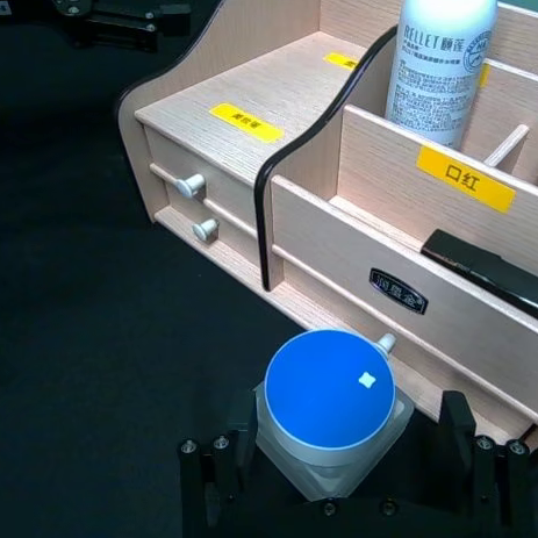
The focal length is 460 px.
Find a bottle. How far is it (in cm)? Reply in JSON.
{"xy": [449, 15], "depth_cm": 19.6}
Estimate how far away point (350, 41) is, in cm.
34.9
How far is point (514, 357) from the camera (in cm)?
18.2
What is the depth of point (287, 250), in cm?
24.9
